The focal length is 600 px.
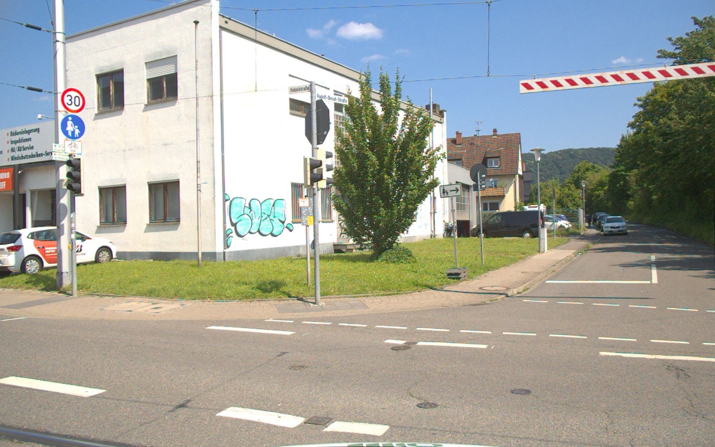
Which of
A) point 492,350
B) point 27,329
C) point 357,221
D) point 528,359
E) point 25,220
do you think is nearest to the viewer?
point 528,359

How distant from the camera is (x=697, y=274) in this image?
16827mm

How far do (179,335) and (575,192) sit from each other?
73533 mm

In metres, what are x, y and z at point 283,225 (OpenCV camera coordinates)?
(-3.15, 0.20, 23.84)

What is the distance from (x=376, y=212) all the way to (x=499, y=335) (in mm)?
10455

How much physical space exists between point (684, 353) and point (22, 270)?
18219 millimetres

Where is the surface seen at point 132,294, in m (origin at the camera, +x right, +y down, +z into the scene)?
(-5.37, 1.65, 13.94)

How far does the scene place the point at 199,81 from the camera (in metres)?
20.9

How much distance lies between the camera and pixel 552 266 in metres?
20.1

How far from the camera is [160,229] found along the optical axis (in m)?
21.9

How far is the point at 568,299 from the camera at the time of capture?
1294 cm

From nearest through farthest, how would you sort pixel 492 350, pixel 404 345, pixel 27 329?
pixel 492 350 → pixel 404 345 → pixel 27 329

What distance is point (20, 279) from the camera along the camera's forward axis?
56.4ft

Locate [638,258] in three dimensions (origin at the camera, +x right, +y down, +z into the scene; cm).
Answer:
(1047, 141, 2286)

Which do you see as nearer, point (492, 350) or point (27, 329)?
point (492, 350)

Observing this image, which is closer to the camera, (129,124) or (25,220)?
(129,124)

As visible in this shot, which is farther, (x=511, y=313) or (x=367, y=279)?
(x=367, y=279)

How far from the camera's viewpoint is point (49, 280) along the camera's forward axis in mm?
16585

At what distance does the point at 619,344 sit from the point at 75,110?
1279 centimetres

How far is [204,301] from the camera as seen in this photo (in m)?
12.9

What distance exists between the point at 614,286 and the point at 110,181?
18.4 m

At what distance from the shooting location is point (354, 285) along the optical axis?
1403cm

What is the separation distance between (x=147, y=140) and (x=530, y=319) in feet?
54.4
